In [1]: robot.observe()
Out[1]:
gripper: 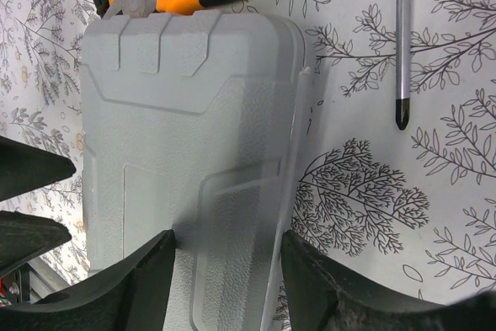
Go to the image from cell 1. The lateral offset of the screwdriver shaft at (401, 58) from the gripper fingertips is 2.6 inches to the right.
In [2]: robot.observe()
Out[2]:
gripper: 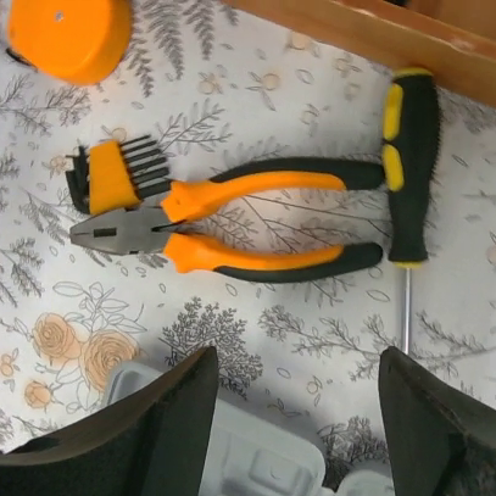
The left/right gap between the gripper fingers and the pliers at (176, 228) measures 2.5 inches to the left.
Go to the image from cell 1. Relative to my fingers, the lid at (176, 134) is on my left.
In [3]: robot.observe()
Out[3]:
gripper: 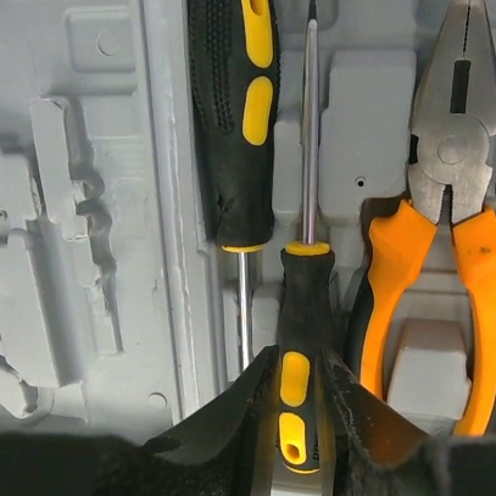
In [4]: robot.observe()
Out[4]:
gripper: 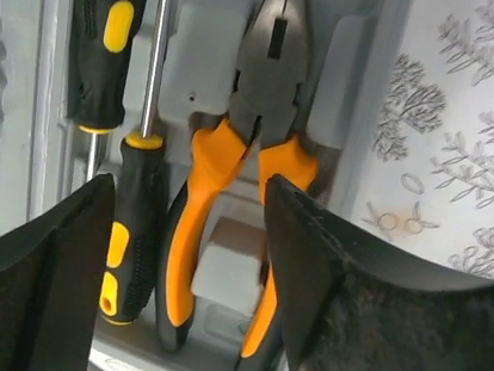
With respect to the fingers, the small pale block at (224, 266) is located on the right.
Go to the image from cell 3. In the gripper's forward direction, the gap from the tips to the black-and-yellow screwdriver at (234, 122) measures 2.1 inches.
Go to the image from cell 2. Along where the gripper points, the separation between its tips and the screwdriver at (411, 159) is 3.6 inches.
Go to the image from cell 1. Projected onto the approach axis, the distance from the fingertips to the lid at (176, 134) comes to 1.0 inches.
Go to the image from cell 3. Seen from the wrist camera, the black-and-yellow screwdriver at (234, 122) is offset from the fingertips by 0.8 inches to the left.
